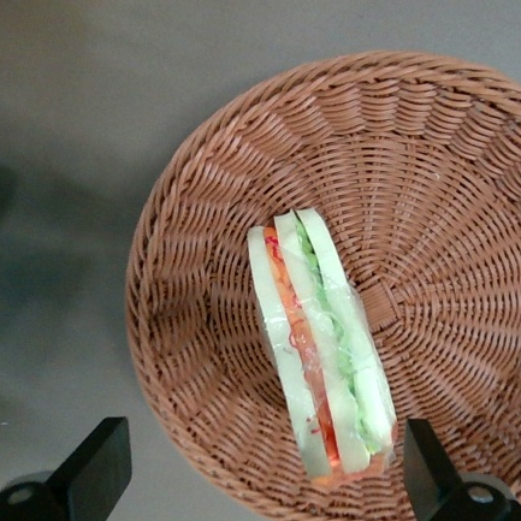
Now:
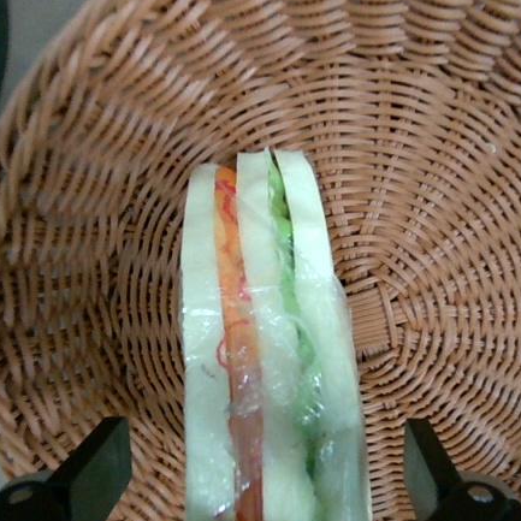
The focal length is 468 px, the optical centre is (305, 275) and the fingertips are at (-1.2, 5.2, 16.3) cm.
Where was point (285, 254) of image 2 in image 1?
[316, 276]
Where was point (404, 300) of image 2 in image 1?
[399, 286]
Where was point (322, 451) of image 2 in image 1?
[356, 380]
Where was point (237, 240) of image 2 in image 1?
[286, 273]
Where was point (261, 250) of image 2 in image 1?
[301, 277]
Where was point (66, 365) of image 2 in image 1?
[192, 369]
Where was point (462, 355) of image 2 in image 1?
[446, 315]
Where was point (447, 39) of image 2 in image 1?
[390, 117]
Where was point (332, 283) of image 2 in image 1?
[347, 288]
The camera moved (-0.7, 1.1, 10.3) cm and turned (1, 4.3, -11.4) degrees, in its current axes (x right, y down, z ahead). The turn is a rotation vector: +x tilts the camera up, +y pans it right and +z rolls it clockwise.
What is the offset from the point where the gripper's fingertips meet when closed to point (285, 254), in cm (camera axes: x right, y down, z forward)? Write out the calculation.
Same point in image 1: (316, 276)
Lens distortion: small
Without the rotation = (316, 276) rotated by (-1, -4.3, 11.4) degrees = (280, 283)
Parallax in y = 283 − 254 = 29 px
Pixels from centre = 283 − 275 = 8 px
Depth = (focal length × move down − pixels from centre × move ahead) ÷ parallax = (468 × 1.1 − 8 × 10.3) ÷ 29 = (514.8 − 82.4) ÷ 29 = 432.4 ÷ 29 = 14.9 cm
Right of the camera = (x − centre x) × depth ÷ focal length = (285 − 305) × 14.9 ÷ 468 = -0.6 cm
Down from the camera = (y − centre y) × depth ÷ focal length = (254 − 275) × 14.9 ÷ 468 = -0.7 cm
From the fingertips = (right, down, depth) − fingertips = (-0.6, -0.7, 14.9) − (-1.2, 5.2, 16.3) = (0.6, -5.9, -1.4) cm
Is that point where the fingertips would close? no
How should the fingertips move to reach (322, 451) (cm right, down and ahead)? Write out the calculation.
Same point in image 1: (356, 380)
Lens distortion: small
Without the rotation = (356, 380) rotated by (-1, -4.3, 11.4) degrees = (299, 393)
Parallax in y = 393 − 451 = -58 px
Pixels from centre = 393 − 275 = 118 px
Depth = (focal length × move down − pixels from centre × move ahead) ÷ parallax = (468 × 1.1 − 118 × 10.3) ÷ (-58) = (514.8 − 1215.4) ÷ (-58) = -700.6 ÷ (-58) = 12.1 cm
Right of the camera = (x − centre x) × depth ÷ focal length = (322 − 305) × 12.1 ÷ 468 = 0.4 cm
Down from the camera = (y − centre y) × depth ÷ focal length = (451 − 275) × 12.1 ÷ 468 = 4.6 cm
From the fingertips = (right, down, depth) − fingertips = (0.4, 4.6, 12.1) − (-1.2, 5.2, 16.3) = (1.6, -0.6, -4.2) cm
Is that point where the fingertips would close? maybe
